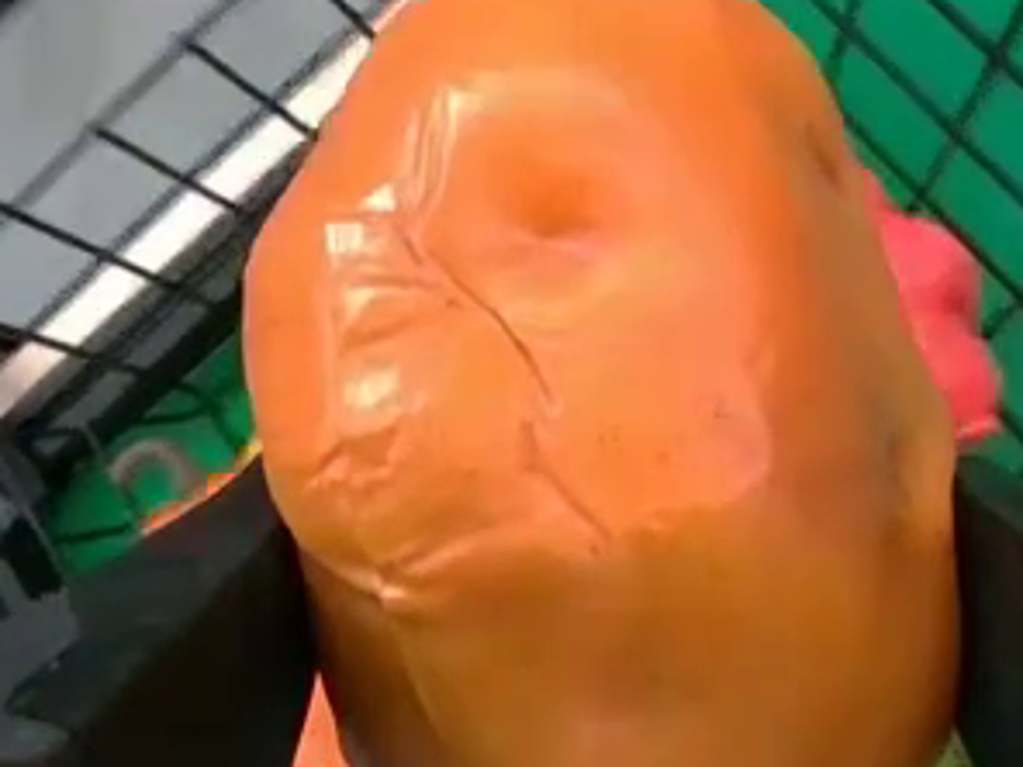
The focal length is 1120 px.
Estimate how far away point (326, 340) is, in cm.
8.7
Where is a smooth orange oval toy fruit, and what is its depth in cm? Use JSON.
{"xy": [606, 419], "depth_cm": 8.1}
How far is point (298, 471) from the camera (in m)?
0.086
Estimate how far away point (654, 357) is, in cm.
8.3
